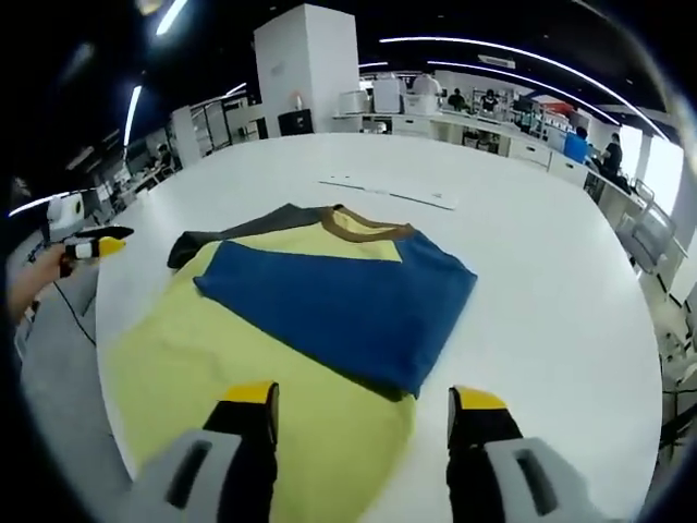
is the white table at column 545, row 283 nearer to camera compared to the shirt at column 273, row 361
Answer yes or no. No.
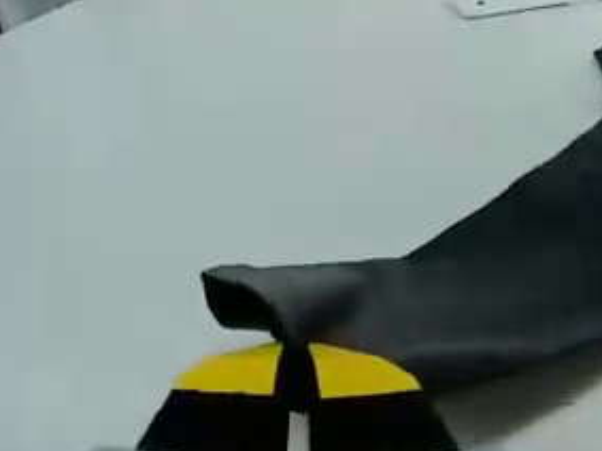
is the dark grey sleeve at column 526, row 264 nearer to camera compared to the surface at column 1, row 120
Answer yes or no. Yes.
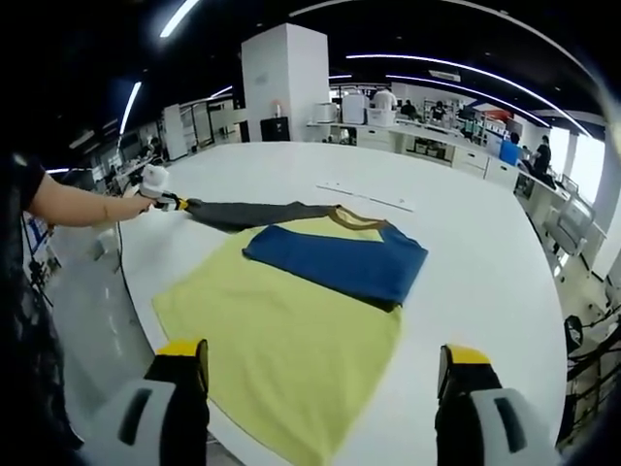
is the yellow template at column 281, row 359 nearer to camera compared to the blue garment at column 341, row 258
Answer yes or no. Yes.
